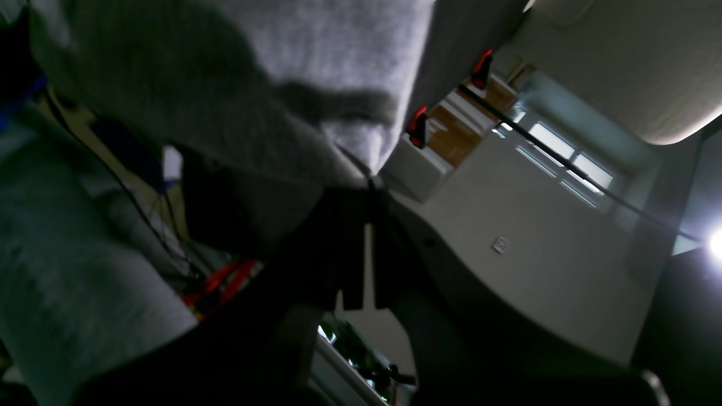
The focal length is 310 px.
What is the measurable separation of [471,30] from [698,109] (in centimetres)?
53.2

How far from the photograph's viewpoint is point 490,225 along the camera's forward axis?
6.699 ft

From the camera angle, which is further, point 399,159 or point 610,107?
point 399,159

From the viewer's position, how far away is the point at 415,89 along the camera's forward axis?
0.472 metres

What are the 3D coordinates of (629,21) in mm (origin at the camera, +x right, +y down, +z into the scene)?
(545, -371, 620)

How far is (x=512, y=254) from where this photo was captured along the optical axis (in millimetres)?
1998

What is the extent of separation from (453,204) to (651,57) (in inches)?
57.35

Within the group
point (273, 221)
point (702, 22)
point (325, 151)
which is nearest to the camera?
point (325, 151)

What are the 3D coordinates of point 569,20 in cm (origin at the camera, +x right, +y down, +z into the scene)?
(46.2, -40.8, 68.3)

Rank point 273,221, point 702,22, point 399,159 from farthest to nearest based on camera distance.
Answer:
1. point 399,159
2. point 702,22
3. point 273,221

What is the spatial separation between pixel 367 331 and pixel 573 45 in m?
1.688

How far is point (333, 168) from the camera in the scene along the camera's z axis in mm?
103

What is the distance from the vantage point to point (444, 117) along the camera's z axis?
1.888 meters

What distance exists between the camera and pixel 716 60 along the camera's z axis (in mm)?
569

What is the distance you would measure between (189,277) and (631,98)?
934 millimetres

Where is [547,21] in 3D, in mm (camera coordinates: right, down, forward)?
(431, -425, 713)

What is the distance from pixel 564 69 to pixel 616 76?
0.349 ft

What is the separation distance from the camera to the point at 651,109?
0.663 meters

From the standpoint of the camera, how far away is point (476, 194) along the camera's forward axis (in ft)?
6.906

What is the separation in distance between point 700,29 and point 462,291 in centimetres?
85.8

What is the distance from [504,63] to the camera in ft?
7.448

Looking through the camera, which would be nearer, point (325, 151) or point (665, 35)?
point (325, 151)

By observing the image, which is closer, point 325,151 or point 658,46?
point 325,151
